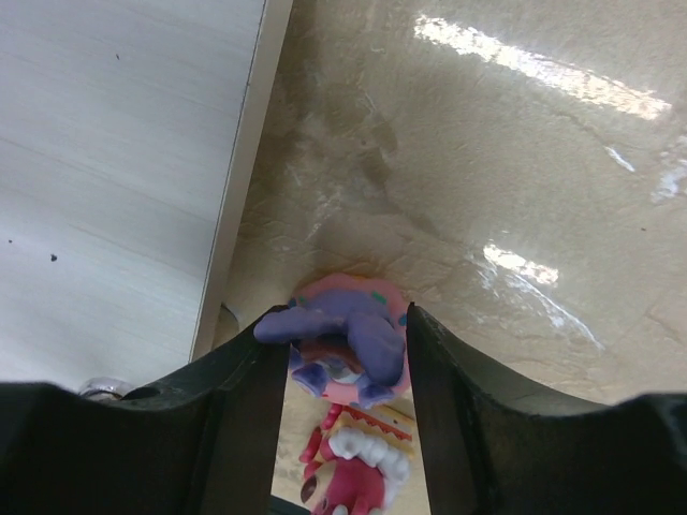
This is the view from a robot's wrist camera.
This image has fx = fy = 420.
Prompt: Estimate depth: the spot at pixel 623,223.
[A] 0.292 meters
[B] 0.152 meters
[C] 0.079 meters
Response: B

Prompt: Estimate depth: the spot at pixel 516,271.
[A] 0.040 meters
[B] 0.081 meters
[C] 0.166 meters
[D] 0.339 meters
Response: C

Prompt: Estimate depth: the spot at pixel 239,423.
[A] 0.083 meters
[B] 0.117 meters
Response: A

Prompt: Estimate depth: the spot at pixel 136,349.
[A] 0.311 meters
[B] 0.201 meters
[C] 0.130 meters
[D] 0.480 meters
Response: C

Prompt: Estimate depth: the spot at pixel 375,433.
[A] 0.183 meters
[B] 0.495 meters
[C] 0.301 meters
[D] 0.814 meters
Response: A

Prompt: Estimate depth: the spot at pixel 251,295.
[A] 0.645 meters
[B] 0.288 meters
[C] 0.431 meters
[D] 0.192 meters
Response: D

